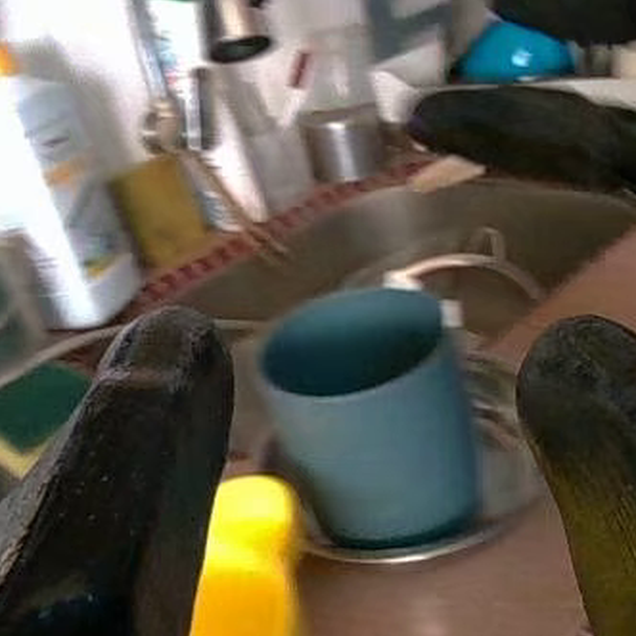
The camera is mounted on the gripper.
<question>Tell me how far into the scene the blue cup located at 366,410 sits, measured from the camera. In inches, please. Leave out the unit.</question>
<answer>10.8</answer>
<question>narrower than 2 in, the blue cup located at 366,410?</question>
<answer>no</answer>
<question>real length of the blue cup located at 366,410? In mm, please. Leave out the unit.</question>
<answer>110</answer>
